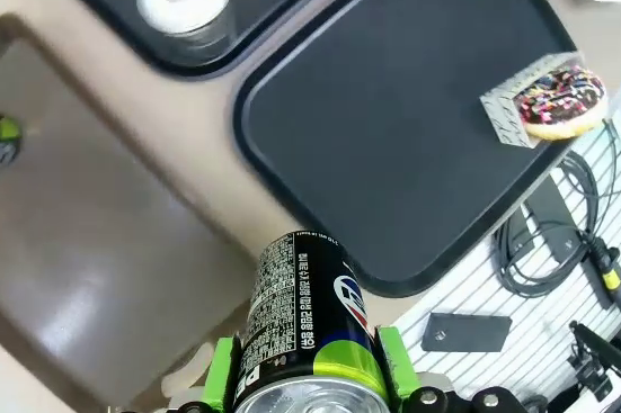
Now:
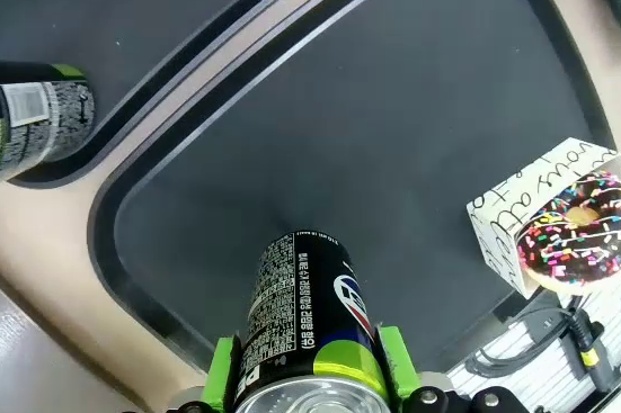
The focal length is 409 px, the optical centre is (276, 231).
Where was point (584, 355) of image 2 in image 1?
[606, 277]
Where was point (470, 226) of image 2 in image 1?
[484, 113]
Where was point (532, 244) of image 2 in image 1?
[526, 107]
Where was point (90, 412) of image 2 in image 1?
[203, 283]
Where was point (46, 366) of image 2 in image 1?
[170, 238]
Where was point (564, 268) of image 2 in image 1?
[549, 114]
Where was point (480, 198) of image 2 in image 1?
[489, 92]
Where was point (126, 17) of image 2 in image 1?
out of view
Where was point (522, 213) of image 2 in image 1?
[516, 90]
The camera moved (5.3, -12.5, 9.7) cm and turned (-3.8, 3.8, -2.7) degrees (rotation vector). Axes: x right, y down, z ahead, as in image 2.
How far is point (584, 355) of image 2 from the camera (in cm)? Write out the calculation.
In image 1: (606, 277)
Lens distortion: too large to triangulate
Depth: about 49.1 cm
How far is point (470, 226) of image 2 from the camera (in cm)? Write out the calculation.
In image 1: (484, 113)
Lens distortion: too large to triangulate
Depth: about 25.7 cm
